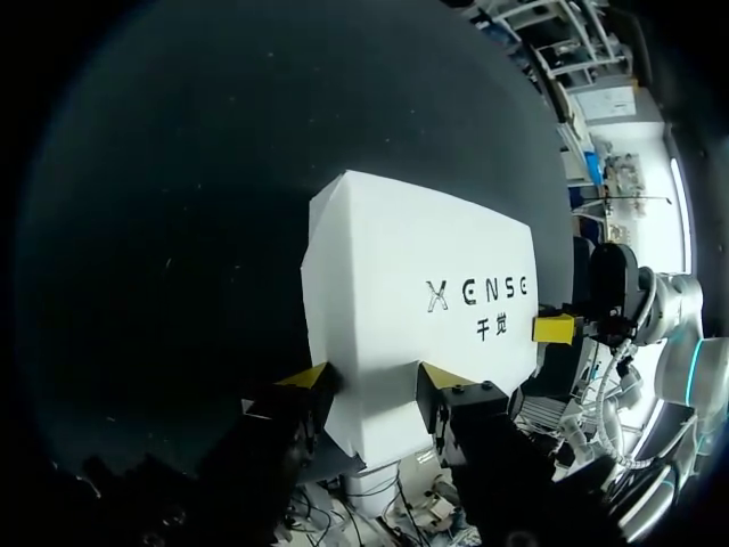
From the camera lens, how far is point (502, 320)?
163mm

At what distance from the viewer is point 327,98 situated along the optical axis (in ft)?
0.41

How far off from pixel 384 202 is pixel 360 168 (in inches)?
1.99

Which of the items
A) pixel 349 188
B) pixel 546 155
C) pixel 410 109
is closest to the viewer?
pixel 349 188

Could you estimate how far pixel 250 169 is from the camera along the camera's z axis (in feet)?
0.35

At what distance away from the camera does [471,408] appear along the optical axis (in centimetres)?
6.8

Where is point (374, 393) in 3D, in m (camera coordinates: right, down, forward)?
(0.000, 0.052, 0.104)

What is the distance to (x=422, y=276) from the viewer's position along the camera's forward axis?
0.12 metres

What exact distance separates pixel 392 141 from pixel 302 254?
0.343 ft

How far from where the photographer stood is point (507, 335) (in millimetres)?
168

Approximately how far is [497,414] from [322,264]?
0.322ft

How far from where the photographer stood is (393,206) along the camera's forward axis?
0.363 feet

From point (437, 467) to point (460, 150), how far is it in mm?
2134

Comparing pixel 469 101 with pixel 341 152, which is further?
pixel 469 101

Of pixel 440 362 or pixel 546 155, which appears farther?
pixel 546 155

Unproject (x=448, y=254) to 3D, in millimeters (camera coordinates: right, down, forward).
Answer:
(41, -15, 129)

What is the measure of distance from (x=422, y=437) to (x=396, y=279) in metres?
0.10

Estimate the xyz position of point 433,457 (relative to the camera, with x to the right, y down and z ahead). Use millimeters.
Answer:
(438, 1324, 1417)

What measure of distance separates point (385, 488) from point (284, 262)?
110.6 cm

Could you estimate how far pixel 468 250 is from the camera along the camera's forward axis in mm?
139

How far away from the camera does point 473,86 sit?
21.4 centimetres

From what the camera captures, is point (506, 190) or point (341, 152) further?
point (506, 190)

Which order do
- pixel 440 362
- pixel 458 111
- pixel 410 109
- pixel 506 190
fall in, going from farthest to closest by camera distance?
pixel 506 190, pixel 458 111, pixel 410 109, pixel 440 362
